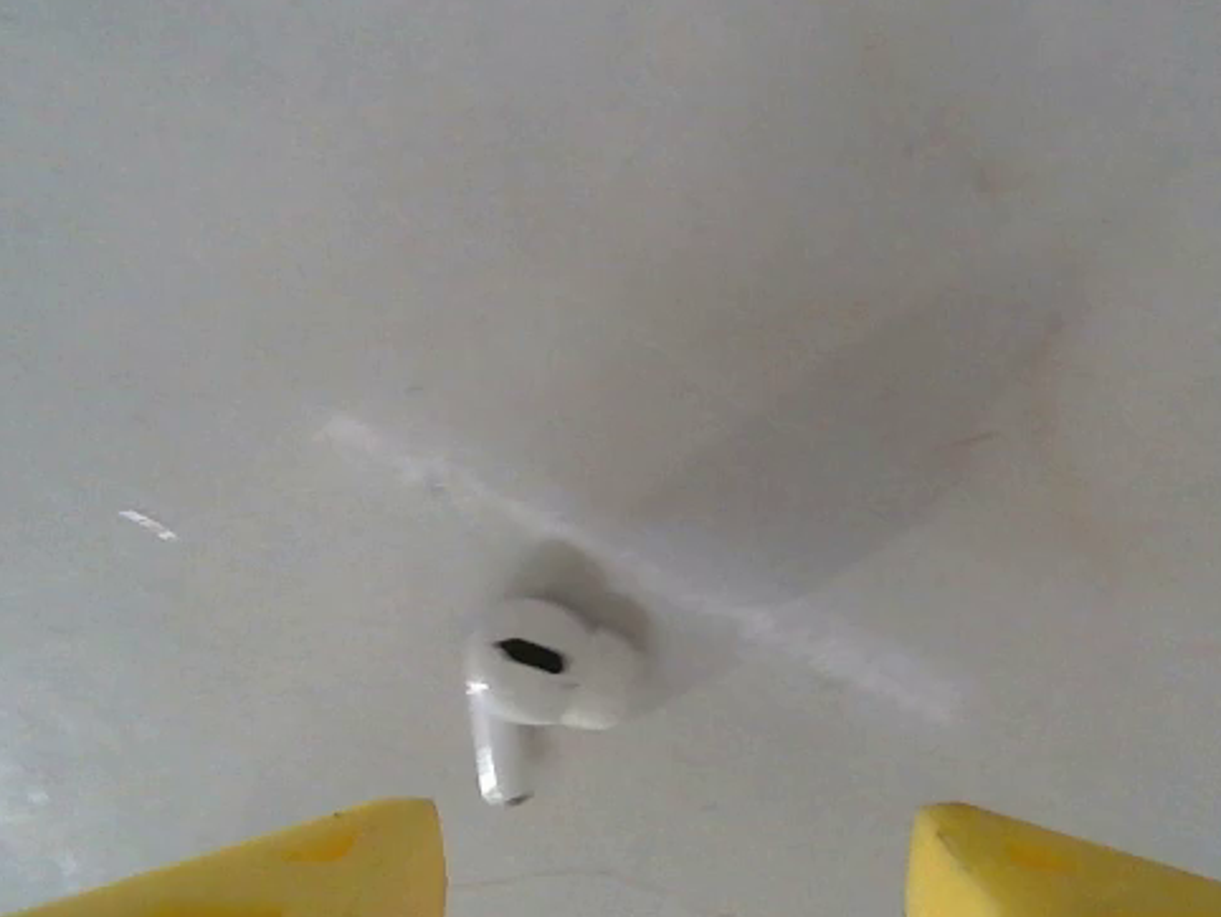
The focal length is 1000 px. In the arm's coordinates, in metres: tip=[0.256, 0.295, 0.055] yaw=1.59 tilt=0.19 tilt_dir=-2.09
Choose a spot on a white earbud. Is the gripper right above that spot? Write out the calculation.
White earbud: pixel (540, 670)
Where the gripper would land: (720, 649)
Offset right in the picture ≈ -0.024 m
Offset up in the picture ≈ -0.005 m
Picture right, in the arm's axes = (cos(yaw), sin(yaw)) = (cos(1.59), sin(1.59)) = (-0.019, 1.000)
Picture up, in the arm's axes = (-sin(yaw), cos(yaw)) = (-1.000, -0.019)
Move = offset right * picture right + offset up * picture up = -0.024 * (-0.019, 1.000) + (-0.005) * (-1.000, -0.019) = (0.005, -0.024) m
New position = tip + move = (0.256, 0.295) + (0.005, -0.024) = (0.261, 0.271) m
Distance to move = sqrt(0.005^2 + (-0.024)^2) = 0.025 m
Lined up (within 0.02 m)? 0.025 >= 0.02, so no
